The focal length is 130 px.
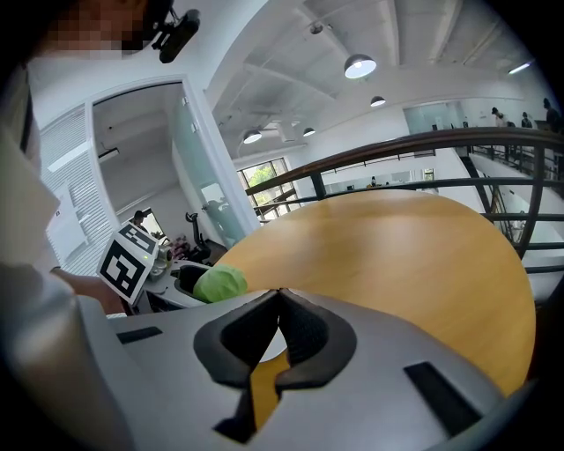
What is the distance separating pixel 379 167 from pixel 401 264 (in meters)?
6.283

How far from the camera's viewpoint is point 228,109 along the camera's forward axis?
9.670 ft

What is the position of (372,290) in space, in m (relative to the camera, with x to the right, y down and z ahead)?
(0.166, 0.127, 0.196)

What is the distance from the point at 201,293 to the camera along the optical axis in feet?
0.536

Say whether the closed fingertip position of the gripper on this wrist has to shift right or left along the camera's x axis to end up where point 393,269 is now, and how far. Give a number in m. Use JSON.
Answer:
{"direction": "right", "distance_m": 0.231}

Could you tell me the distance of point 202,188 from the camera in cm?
155.1

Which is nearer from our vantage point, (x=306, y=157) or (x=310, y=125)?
(x=310, y=125)

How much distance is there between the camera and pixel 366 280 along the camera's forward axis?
8.67 inches

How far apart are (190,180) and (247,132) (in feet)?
7.425

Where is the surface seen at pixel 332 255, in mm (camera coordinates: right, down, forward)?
(135, 92, 327)

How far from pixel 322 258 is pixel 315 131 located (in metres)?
6.524

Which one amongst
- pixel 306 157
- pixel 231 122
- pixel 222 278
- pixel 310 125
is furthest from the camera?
pixel 306 157

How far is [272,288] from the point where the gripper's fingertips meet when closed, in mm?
229

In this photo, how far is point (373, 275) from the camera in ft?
0.730

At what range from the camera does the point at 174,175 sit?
288.1 centimetres

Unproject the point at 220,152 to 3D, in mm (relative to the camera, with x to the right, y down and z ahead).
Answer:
(-570, -641, 1105)

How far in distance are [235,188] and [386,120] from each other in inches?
241.26

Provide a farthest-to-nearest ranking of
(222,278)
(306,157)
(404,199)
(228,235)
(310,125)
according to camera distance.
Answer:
(306,157)
(310,125)
(228,235)
(404,199)
(222,278)

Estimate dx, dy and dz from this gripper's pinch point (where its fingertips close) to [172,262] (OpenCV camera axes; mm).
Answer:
(-175, 18, 72)

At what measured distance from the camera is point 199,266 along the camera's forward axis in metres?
0.224

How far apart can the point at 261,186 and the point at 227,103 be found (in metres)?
3.444

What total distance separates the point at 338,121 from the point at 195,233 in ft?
21.841

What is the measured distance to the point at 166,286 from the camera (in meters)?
0.128

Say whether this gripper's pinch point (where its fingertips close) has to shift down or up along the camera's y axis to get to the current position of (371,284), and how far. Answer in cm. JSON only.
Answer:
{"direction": "down", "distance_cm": 6.8}

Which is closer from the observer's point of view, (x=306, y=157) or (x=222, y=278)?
(x=222, y=278)

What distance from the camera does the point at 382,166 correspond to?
446.5 centimetres

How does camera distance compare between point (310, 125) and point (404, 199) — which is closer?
point (404, 199)
